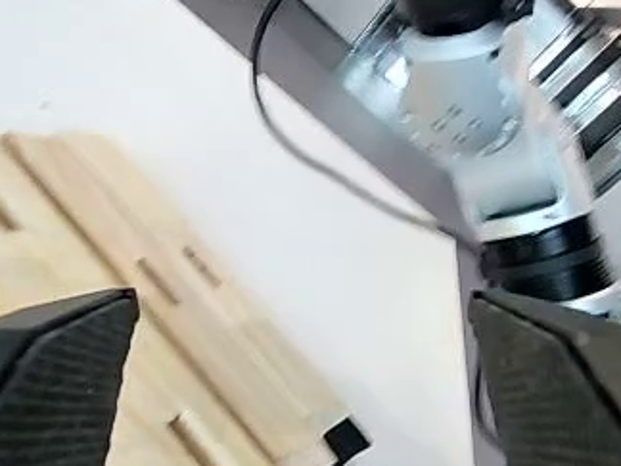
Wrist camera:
> Estimate how far from the lens point (516, 261) is. Roughly is fine.
Around 13 inches.
> Which is further into the scene, point (278, 351) or point (133, 298)?
Point (278, 351) is the farther one.
> depth of point (83, 309)
Roughly is fine.
About 3 inches from the camera.
> What distance separates point (102, 238) from the camera? Roughly is fine.
It's roughly 11 inches from the lens.
> Point (33, 185) is less than 20 inches from camera, true?
Yes.
> How far from the camera would you say point (154, 300) is? Roughly is fine.
Around 11 inches.
